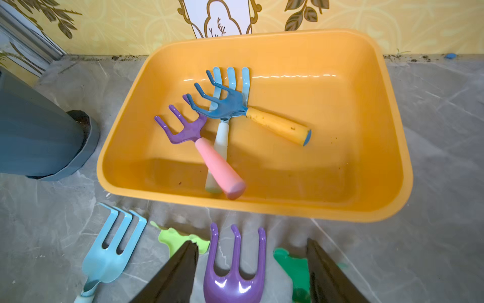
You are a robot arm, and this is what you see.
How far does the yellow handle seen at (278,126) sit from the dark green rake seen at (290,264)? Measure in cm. ~17 centimetres.
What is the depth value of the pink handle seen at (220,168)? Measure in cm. ~20 centimetres.
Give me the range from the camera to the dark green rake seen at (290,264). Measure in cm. ~20 centimetres.
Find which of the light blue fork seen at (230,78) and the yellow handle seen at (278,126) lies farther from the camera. The light blue fork.
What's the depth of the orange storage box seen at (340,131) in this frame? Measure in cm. ~26 centimetres.
